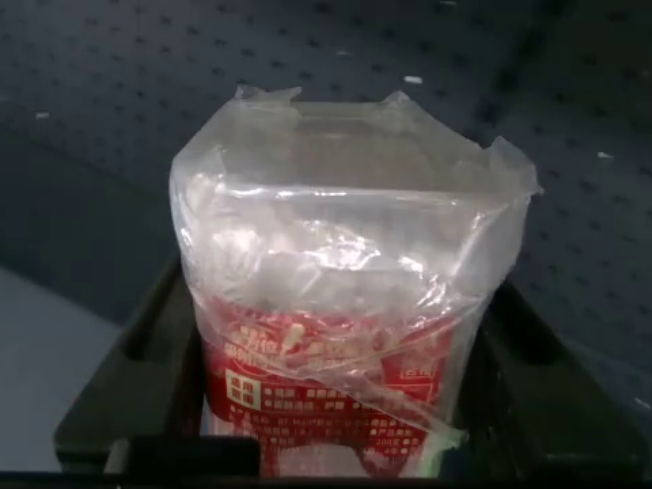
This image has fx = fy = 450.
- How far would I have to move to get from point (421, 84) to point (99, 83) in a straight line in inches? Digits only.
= 11.9
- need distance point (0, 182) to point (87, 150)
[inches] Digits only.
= 3.6
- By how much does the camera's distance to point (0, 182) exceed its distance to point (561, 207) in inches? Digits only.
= 3.2
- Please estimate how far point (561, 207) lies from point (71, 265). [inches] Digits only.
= 15.4
